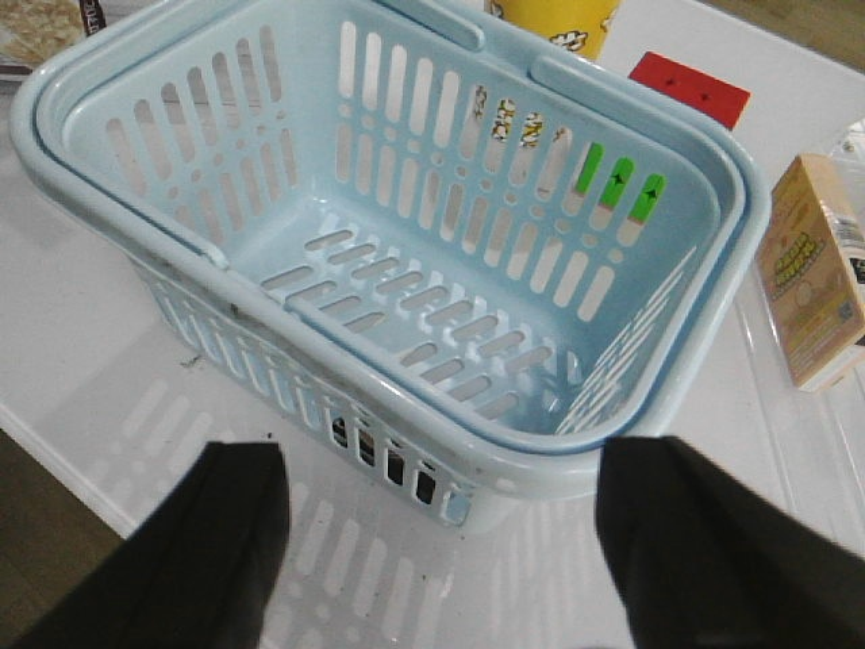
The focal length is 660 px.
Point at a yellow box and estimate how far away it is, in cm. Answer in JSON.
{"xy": [812, 249], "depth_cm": 46.6}
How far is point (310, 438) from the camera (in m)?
0.417
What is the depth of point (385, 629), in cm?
36.2
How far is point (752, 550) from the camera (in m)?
0.078
